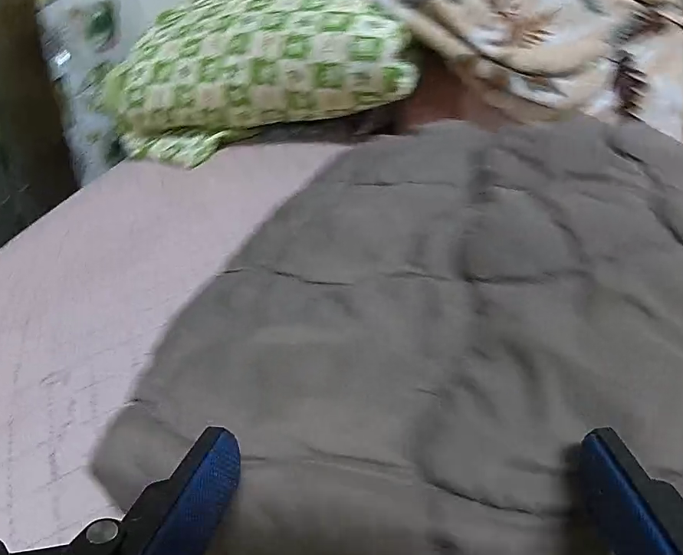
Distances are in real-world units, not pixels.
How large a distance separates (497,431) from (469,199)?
0.136 m

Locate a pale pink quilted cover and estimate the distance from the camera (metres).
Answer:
(30,343), 0.329 metres

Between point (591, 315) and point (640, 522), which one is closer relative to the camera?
point (640, 522)

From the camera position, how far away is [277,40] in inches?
22.66

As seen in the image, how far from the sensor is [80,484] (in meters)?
0.205

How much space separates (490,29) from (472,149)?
38.5 cm

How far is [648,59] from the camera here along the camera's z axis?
0.506 meters

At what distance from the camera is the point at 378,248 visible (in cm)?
20.6

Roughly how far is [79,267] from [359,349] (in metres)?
0.408

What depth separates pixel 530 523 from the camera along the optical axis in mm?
100

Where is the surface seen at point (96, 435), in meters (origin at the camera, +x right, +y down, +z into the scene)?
(-0.146, 0.088, 0.237)

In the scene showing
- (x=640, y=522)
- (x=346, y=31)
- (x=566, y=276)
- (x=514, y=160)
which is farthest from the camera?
(x=346, y=31)

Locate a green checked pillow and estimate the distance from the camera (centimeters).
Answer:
(267, 75), 59.7 centimeters

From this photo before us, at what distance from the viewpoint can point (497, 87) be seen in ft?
1.812

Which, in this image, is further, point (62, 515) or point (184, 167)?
point (184, 167)

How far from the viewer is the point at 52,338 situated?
33.2 centimetres

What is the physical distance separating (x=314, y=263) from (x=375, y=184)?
0.078 m

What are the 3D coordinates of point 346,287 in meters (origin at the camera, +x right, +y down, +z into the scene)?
(0.002, 0.004, 0.184)

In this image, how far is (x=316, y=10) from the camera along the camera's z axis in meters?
0.565
